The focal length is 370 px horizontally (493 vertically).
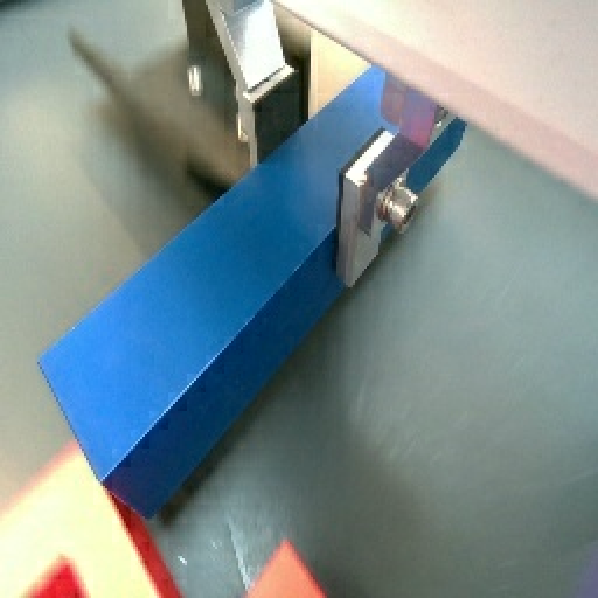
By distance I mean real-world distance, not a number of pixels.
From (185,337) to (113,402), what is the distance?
0.023 metres

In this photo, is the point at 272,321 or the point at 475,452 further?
the point at 475,452

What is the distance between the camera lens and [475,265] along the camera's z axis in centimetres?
19.0

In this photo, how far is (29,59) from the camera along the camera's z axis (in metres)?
0.273

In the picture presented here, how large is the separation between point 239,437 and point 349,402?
0.048 meters

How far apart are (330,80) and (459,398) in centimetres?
18.7

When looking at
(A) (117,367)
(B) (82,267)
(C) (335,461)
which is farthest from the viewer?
(B) (82,267)

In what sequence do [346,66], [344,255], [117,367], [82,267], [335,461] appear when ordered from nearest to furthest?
[117,367] → [344,255] → [335,461] → [82,267] → [346,66]

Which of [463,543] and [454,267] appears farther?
[454,267]

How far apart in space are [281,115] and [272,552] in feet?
0.401

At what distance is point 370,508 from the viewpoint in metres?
0.139

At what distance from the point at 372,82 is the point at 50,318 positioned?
17.3cm

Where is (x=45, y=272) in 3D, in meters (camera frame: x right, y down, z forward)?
(-0.128, -0.010, 0.187)

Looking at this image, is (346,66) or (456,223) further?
(346,66)

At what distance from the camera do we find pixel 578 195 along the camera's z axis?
0.211 meters

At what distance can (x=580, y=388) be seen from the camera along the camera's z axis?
0.160 metres

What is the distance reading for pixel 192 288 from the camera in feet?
0.371

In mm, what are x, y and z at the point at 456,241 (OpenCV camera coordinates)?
(89, -23, 196)

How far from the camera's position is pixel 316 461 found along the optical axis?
5.77 inches

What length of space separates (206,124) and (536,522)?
0.226 m

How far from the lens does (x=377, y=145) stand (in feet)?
0.356

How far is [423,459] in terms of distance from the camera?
0.147 m

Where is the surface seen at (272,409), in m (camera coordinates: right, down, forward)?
(-0.009, 0.036, 0.156)
